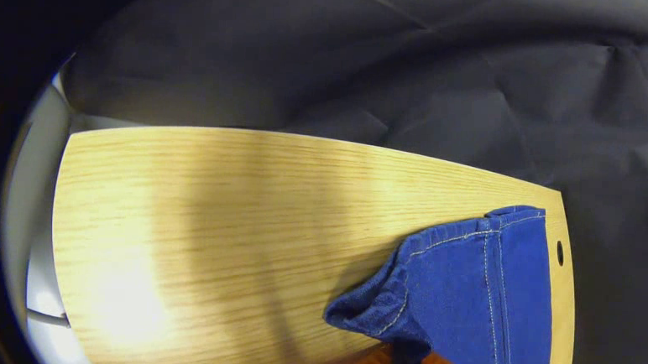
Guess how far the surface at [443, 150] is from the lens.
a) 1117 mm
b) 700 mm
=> b
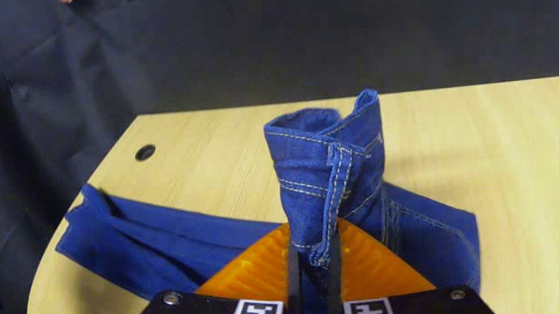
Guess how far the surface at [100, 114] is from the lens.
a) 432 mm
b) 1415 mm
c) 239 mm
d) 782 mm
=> d
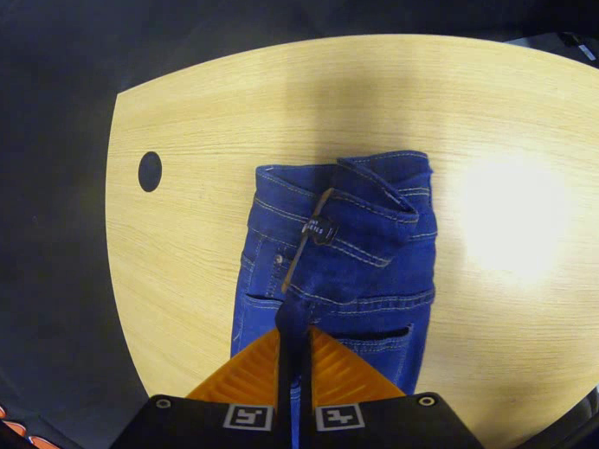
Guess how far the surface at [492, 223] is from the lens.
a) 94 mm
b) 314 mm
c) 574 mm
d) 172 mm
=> d
